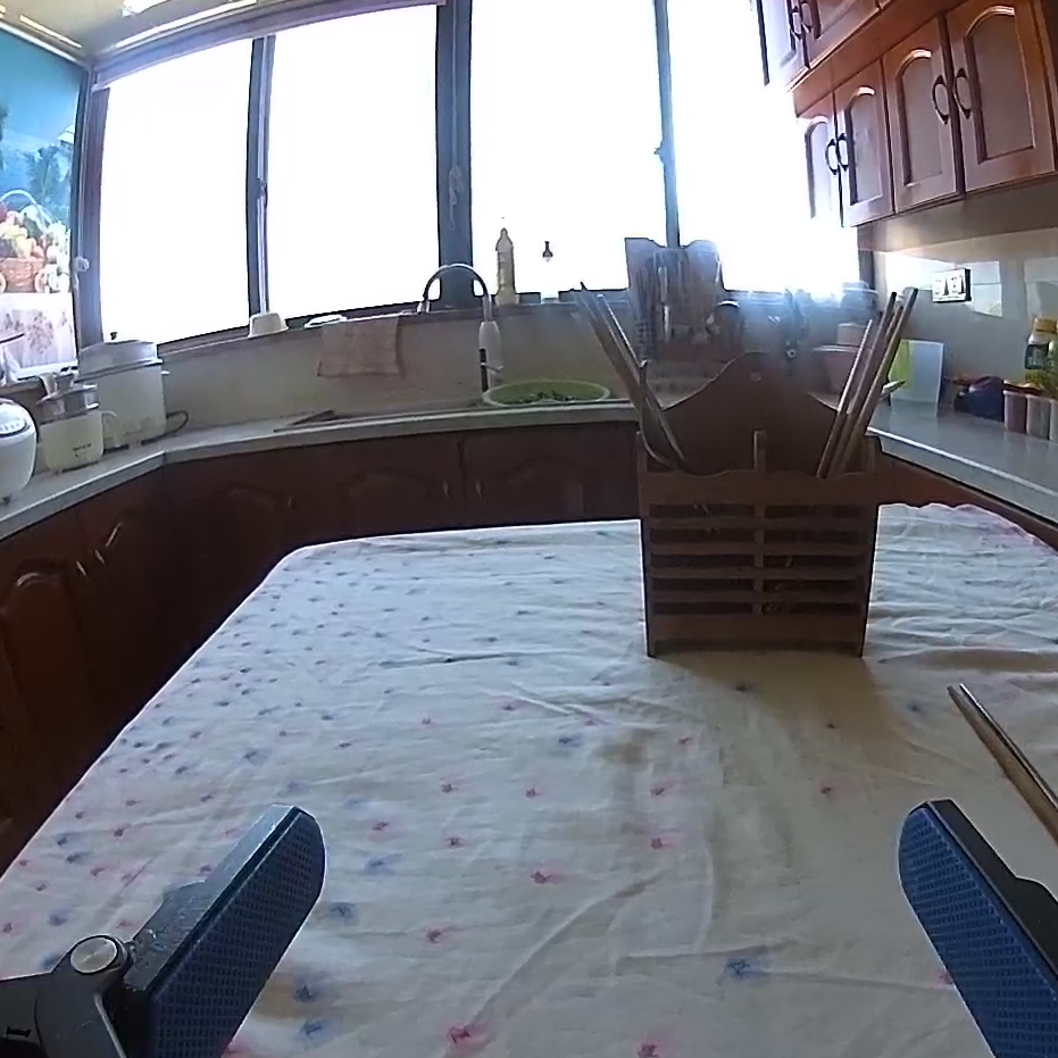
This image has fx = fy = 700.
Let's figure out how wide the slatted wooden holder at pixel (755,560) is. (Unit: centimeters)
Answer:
Roughly 14.5 centimeters
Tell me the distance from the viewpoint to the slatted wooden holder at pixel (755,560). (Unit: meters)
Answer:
Roughly 0.415 meters
